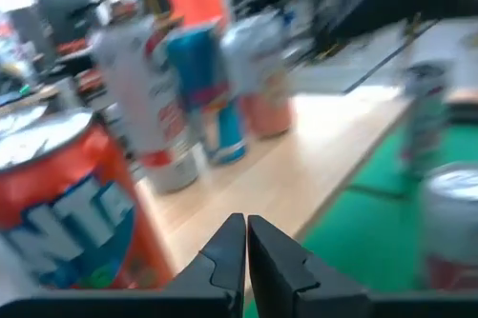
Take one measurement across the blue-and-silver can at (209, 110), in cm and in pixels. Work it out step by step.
Physical size ~ 13.1 cm
Opposite edges: (189, 28), (222, 163)
Size in the image = sqrt((222 - 189)**2 + (163 - 28)**2) = 139 px
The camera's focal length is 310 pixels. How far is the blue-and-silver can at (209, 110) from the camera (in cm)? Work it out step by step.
Distance from the camera = focal length * physical size / size in the image = 310 * 13.1 / 139 = 29.2 cm
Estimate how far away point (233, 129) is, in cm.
31.1
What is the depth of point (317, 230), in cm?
41.8
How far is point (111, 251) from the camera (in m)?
0.130
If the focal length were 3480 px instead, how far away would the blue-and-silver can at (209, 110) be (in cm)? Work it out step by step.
Distance from the camera = focal length * physical size / size in the image = 3480 * 13.1 / 139 = 328.0 cm
